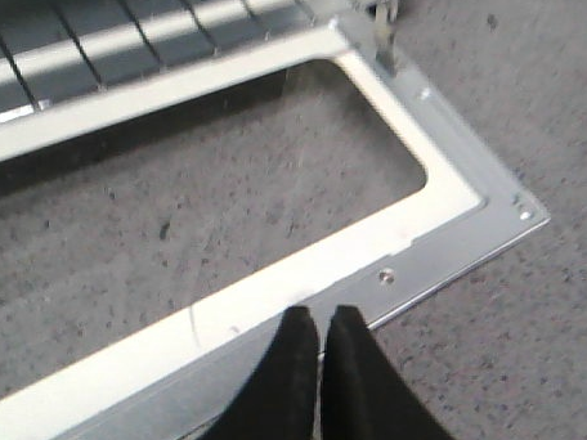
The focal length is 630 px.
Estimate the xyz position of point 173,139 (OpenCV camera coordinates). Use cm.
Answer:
(-5.9, -4.0, 31.5)

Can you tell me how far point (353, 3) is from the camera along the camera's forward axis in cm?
32.4

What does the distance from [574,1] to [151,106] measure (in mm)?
304

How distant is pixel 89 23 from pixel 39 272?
4.42 inches

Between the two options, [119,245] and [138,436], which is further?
[119,245]

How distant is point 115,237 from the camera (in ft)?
0.922

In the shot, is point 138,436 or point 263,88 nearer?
point 138,436

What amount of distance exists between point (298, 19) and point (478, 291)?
15.7cm

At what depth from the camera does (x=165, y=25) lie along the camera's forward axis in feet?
0.963

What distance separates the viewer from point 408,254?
25.1 cm

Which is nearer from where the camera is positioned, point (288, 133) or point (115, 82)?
point (115, 82)

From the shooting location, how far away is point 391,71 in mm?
303

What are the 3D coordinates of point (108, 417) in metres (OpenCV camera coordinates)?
(-0.058, 0.062, 0.212)

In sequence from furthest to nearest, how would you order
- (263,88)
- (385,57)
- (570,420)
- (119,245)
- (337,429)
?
(263,88) → (385,57) → (119,245) → (570,420) → (337,429)

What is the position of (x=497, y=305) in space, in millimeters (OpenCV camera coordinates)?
(90, 38, 280)

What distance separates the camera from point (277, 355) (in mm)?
94

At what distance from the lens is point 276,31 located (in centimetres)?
30.8

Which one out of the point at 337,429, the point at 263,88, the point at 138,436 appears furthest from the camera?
the point at 263,88

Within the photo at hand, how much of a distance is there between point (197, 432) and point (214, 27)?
182mm

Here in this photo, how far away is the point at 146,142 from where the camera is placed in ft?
1.025

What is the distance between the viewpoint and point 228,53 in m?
0.298

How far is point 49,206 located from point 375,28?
0.169 m

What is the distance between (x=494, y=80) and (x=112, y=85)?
0.712 ft
